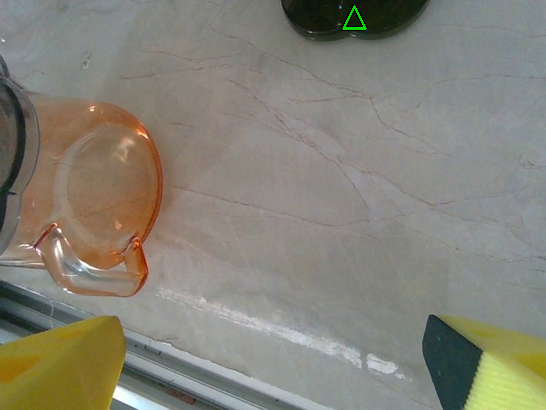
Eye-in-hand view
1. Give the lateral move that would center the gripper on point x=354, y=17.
right 4.0 cm
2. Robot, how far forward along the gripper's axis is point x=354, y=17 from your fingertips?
approximately 12.1 cm
